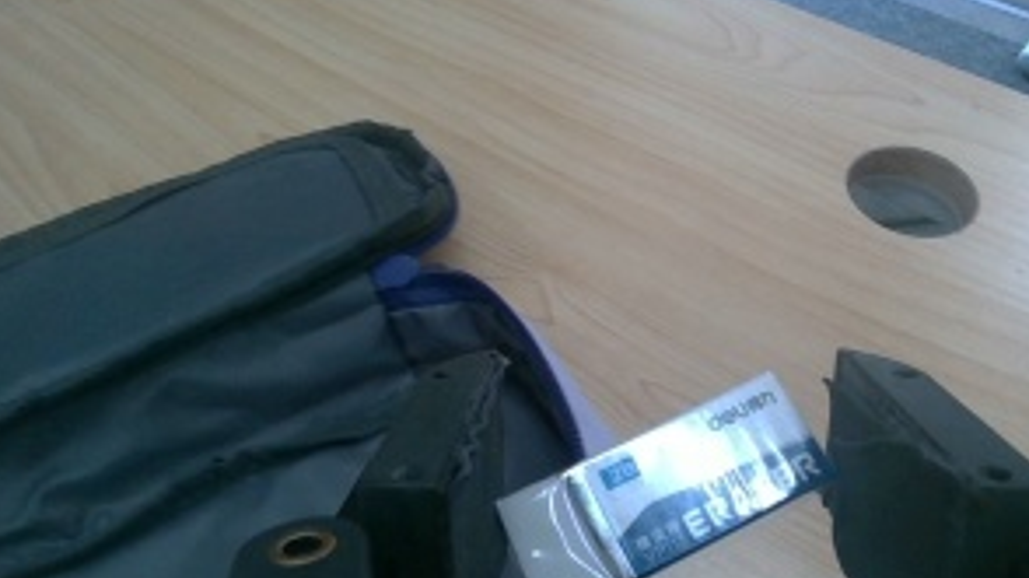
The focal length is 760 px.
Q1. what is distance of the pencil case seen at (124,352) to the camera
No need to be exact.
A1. 8 in

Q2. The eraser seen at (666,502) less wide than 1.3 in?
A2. yes

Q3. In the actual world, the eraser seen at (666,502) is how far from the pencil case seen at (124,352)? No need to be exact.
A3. 7 in

